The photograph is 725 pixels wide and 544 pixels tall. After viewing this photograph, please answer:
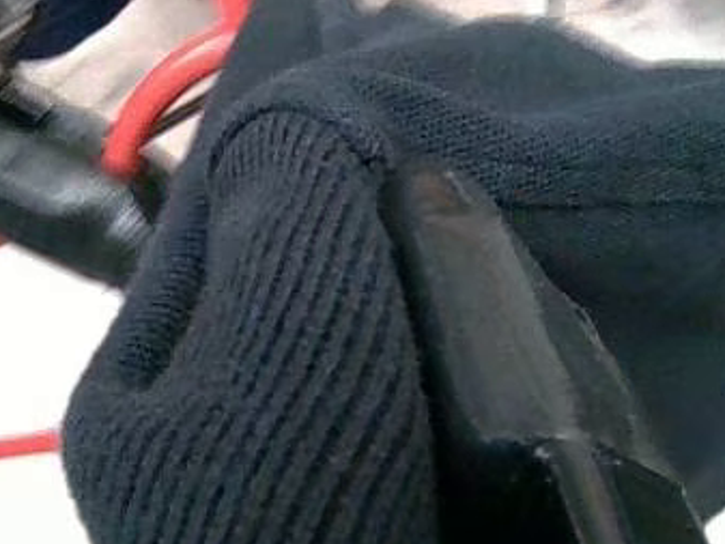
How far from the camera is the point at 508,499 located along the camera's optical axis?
0.060 metres

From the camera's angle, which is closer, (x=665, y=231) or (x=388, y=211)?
(x=388, y=211)

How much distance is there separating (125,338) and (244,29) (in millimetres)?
74

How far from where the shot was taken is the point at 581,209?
10.3 cm

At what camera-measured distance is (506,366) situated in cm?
6.3

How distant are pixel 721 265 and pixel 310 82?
6.0 cm

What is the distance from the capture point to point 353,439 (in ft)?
0.199

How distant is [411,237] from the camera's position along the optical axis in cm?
7.4

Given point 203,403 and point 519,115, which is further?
point 519,115

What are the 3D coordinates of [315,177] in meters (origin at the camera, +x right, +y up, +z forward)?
(-0.004, 0.008, 0.076)

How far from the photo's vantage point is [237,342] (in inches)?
2.56

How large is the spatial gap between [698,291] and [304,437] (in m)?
0.073

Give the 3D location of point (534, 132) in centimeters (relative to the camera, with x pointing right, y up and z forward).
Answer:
(2.0, 1.6, 10.1)

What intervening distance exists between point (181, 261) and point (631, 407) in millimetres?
43

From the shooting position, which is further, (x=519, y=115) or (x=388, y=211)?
(x=519, y=115)

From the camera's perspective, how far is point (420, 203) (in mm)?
78

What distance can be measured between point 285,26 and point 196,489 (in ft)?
0.310

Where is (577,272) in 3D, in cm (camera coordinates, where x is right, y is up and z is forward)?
(2.6, 0.0, 10.7)

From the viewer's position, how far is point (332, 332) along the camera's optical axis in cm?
6.4

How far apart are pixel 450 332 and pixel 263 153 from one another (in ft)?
0.091

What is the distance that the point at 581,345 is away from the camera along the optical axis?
0.229 feet
